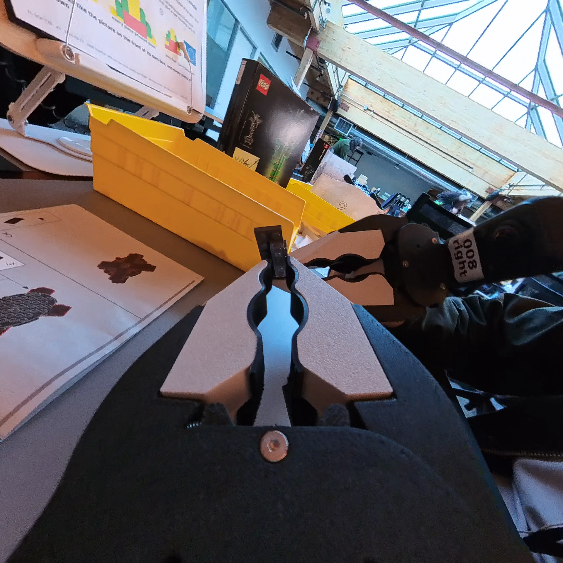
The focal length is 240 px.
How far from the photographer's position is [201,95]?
1.482ft

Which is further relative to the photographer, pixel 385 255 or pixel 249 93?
pixel 249 93

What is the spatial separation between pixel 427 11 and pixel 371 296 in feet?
25.03

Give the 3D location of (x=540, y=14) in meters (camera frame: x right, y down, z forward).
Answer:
(4.643, -4.785, 4.238)

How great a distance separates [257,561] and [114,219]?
355 millimetres

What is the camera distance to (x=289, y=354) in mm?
257

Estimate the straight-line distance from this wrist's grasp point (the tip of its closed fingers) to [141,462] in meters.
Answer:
0.12

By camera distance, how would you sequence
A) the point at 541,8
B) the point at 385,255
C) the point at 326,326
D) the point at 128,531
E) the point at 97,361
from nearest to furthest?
1. the point at 128,531
2. the point at 326,326
3. the point at 97,361
4. the point at 385,255
5. the point at 541,8

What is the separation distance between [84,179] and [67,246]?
0.19 meters

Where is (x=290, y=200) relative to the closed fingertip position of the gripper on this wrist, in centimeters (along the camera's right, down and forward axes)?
(1.8, -15.0, 32.8)

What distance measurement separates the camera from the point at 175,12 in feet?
1.20

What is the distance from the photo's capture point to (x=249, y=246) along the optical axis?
0.32 meters

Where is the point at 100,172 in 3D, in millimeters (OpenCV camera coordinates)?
(-240, -145, 313)

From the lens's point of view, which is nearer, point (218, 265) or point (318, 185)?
point (218, 265)

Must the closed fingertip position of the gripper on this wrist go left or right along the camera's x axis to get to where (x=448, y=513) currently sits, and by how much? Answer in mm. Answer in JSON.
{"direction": "right", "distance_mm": 30}

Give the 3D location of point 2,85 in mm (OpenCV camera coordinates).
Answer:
(-1410, -990, 1195)

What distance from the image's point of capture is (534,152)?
4.51m

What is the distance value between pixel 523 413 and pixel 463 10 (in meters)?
7.71

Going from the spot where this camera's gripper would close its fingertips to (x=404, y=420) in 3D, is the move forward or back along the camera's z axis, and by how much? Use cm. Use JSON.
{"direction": "back", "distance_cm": 9.5}

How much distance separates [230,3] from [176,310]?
675.9cm

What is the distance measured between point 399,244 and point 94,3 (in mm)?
431

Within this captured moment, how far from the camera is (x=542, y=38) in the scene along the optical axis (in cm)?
437.9

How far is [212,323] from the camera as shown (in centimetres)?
8.7

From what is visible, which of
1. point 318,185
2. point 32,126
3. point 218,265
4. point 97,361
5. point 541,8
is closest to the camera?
point 97,361

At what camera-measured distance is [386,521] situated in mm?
41

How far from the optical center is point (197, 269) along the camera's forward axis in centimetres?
29.9

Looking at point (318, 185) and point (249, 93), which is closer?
point (249, 93)
